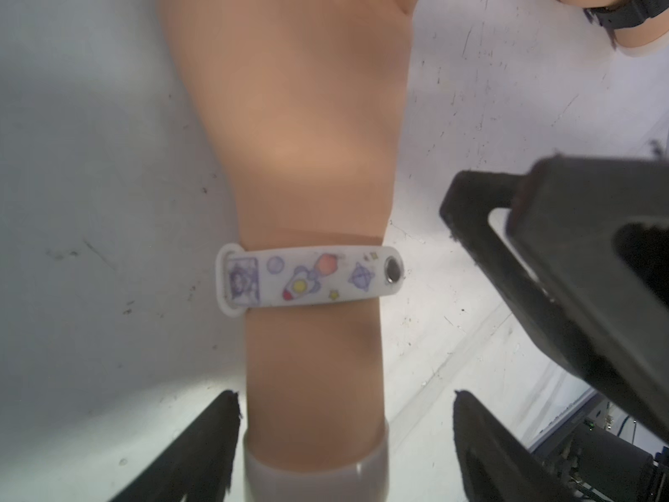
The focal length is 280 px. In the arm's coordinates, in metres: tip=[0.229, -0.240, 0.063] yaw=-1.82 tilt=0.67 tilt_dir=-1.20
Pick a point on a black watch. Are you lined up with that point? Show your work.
Black watch: at (616, 19)
Where the gripper would land, going straight down: (350, 406)
Offset right in the image: about 0.267 m
Offset up in the image: about 0.208 m
Image right, in the arm's axes = (cos(yaw), sin(yaw)) = (cos(-1.82), sin(-1.82)) = (-0.247, -0.969)
Image up, in the arm's axes = (-sin(yaw), cos(yaw)) = (0.969, -0.247)
Move = offset right * image right + offset up * image up = 0.267 * (-0.247, -0.969) + 0.208 * (0.969, -0.247) = (0.136, -0.310) m
New position = tip + move = (0.229, -0.240) + (0.136, -0.310) = (0.365, -0.550) m
Length of the move = sqrt(0.136^2 + (-0.310)^2) = 0.339 m
Lined up (within 0.02 m)? 0.339 >= 0.02, so no
